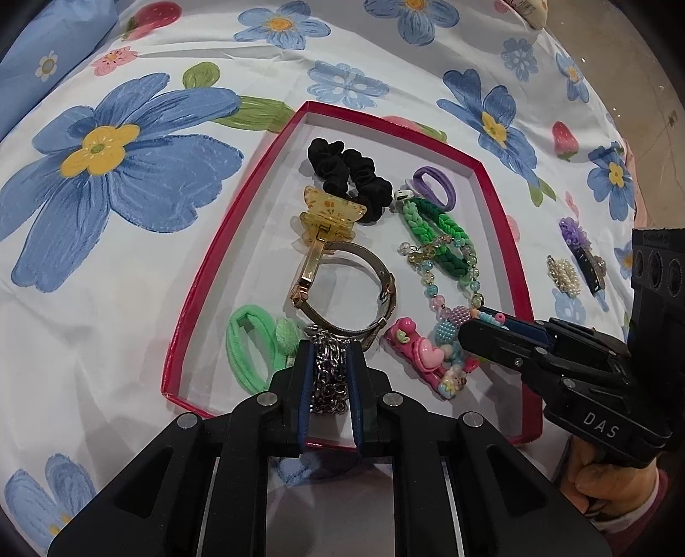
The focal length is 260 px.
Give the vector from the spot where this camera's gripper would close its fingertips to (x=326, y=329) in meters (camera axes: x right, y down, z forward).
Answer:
(-0.001, -0.010, 0.006)

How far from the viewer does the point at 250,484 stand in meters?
0.045

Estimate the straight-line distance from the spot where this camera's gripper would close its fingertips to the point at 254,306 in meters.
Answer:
0.044

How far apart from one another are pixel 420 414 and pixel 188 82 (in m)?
0.361

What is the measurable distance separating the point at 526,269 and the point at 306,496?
28.4cm

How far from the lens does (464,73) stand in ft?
1.092

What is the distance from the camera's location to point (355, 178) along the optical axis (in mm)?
199

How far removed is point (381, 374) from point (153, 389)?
0.353 feet

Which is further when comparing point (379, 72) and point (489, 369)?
point (379, 72)

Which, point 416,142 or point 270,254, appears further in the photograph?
point 416,142

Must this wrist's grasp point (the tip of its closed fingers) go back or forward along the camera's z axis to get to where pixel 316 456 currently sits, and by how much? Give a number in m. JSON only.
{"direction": "back", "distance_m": 0.026}

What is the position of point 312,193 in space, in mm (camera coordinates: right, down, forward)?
(-11, -57, 163)

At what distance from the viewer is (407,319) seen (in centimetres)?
14.2

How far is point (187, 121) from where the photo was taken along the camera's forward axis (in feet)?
0.600

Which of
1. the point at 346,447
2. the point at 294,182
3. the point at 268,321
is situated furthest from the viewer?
the point at 294,182

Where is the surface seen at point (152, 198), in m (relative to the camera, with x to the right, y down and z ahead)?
(-0.120, -0.057, 0.144)

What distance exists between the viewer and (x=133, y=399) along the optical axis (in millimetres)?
93

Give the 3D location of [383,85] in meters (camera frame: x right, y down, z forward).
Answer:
(0.077, -0.284, 0.300)

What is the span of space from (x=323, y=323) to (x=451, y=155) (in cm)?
25.2

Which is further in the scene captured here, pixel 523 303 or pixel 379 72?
pixel 379 72

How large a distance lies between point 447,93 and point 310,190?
1.338 feet

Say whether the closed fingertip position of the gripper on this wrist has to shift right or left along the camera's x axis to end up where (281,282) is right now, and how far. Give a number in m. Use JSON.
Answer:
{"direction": "left", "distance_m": 0.027}

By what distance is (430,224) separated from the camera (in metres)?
0.201

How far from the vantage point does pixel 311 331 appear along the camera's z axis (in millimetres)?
135

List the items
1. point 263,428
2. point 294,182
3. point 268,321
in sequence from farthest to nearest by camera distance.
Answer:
point 294,182 > point 268,321 > point 263,428

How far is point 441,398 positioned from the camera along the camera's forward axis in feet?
0.450

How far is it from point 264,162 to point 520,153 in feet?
1.753
